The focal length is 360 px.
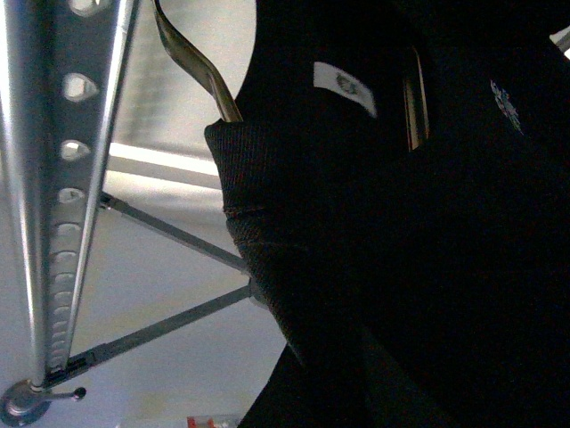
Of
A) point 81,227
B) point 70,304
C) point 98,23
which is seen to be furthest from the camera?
point 70,304

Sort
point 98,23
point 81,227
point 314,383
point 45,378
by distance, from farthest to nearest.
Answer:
point 45,378
point 81,227
point 98,23
point 314,383

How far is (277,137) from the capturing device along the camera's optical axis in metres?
0.071

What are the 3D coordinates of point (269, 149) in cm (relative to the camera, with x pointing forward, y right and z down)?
(7.0, -0.3, -1.4)

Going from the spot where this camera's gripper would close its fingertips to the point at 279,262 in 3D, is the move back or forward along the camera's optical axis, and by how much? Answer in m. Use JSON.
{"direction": "back", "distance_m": 0.034}

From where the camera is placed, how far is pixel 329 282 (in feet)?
0.226

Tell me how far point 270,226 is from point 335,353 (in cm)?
2.7

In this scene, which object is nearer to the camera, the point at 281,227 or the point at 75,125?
the point at 281,227

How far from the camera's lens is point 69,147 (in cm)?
23.3

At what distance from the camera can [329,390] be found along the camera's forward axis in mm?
67

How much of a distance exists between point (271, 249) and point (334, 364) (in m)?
0.025

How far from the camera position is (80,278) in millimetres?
412

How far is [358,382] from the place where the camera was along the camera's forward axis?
6.4cm

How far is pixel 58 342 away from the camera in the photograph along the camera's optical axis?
56.4cm

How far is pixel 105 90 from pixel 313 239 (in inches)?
7.94

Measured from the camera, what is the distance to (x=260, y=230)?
0.067 meters

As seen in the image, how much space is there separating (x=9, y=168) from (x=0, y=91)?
60 millimetres

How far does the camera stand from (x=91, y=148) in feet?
0.799

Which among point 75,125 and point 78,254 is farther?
point 78,254

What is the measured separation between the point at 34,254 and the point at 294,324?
336 mm

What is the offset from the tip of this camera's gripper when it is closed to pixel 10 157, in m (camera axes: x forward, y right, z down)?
(0.119, -0.180, -0.060)

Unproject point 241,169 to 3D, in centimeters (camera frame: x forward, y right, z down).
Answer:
(7.0, -0.9, -0.9)

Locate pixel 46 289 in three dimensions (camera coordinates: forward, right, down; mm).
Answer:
(382, -260, 77)

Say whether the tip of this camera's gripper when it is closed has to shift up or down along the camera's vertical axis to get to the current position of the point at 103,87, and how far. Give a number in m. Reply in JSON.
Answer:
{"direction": "up", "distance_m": 0.101}

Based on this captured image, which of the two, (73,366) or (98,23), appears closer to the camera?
(98,23)

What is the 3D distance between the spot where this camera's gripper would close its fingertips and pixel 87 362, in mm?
852

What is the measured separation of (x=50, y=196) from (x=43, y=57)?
11.7 cm
